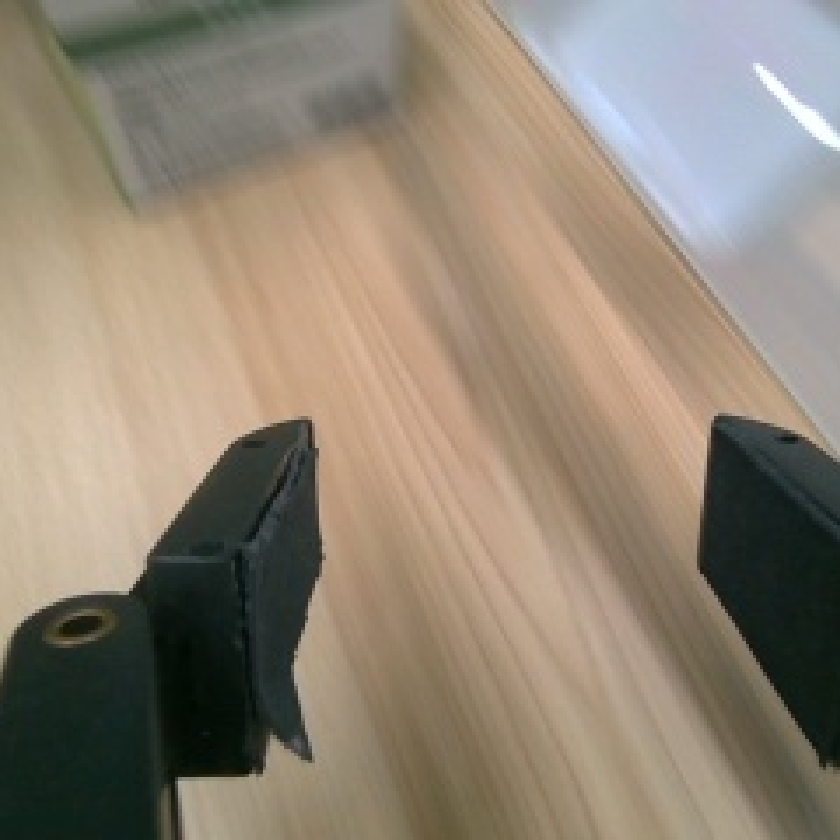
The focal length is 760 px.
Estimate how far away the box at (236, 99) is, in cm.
19.5
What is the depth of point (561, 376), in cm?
17.2
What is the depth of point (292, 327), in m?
0.174
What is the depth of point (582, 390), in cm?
17.0
